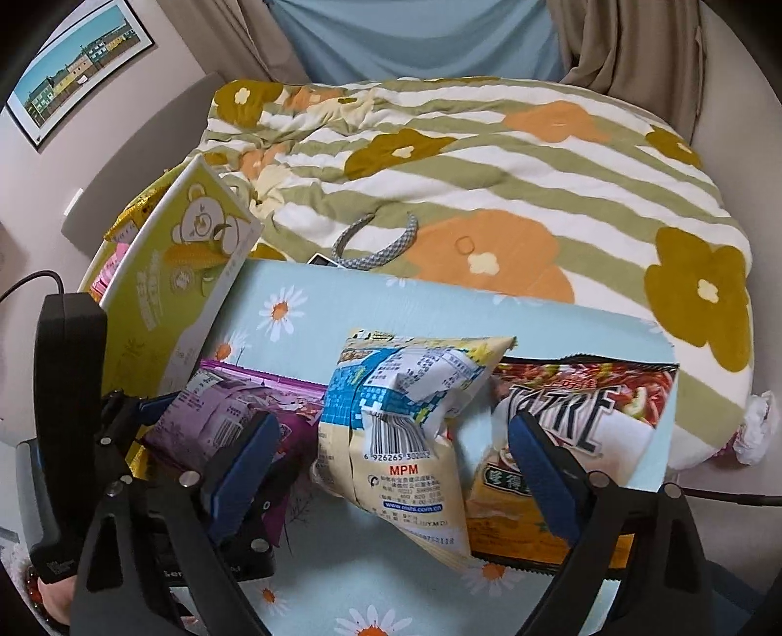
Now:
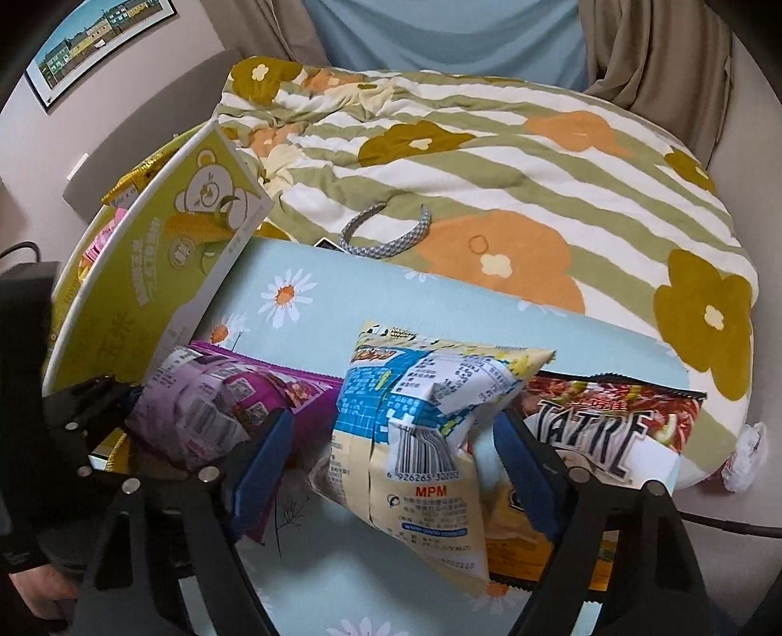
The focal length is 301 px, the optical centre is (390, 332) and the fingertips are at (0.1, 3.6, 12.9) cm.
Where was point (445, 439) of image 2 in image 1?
[420, 425]
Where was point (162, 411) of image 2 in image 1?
[186, 428]
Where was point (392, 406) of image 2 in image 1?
[364, 396]
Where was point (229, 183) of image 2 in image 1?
[220, 212]
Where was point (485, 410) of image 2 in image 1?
[459, 398]
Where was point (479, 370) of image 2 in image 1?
[439, 359]
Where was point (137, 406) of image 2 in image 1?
[162, 422]
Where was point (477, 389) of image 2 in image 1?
[440, 377]
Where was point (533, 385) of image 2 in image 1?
[510, 372]
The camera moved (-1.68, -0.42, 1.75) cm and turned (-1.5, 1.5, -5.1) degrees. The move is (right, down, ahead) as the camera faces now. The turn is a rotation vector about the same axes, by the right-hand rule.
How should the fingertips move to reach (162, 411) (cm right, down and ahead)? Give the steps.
Same point in image 1: (186, 428)
Lens distortion: too large to triangulate
Depth ~ 11.9 cm
Right of the camera ~ -11.9 cm
Down from the camera ~ 4.1 cm
From the fingertips = (right, down, depth) - fingertips = (-11.9, 4.1, 11.9) - (0.1, 3.6, 12.9) = (-12.0, 0.5, -1.0) cm
Would the fingertips close on that exact spot? no
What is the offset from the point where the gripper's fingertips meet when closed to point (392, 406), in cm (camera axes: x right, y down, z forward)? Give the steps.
Same point in image 1: (364, 396)
Lens distortion: small
Without the rotation = (364, 396) rotated by (1.5, -1.5, 5.1) degrees = (351, 385)
Parallax in x = 351 - 392 = -41 px
Pixels from centre = 351 - 390 = -39 px
Depth = (focal length * move right - pixels from centre * move ahead) / parallax = (301 * (-1.68) - (-39) * 1.75) / (-41) = (-505.68 - (-68.25)) / (-41) = -437.43 / (-41) = 10.7 cm
Right of the camera = (x - centre x) * depth / focal length = (392 - 390) * 10.7 / 301 = 0.1 cm
Down from the camera = (y - centre y) * depth / focal length = (406 - 332) * 10.7 / 301 = 2.6 cm
From the fingertips = (right, down, depth) - fingertips = (0.1, 2.6, 10.7) - (0.1, 3.6, 12.9) = (0.0, -1.0, -2.2) cm
Would the fingertips close on that exact spot? maybe
